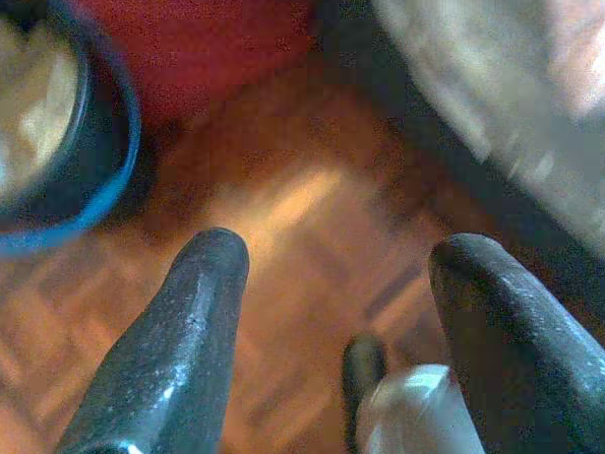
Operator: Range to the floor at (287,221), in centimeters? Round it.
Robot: Around 68 centimeters
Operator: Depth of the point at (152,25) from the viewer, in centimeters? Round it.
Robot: Around 50 centimeters
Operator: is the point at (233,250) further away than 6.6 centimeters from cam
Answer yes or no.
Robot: Yes
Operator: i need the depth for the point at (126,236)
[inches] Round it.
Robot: Around 27 inches
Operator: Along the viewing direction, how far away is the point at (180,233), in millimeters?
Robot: Around 688 millimeters
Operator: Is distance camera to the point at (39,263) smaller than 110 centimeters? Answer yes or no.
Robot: Yes
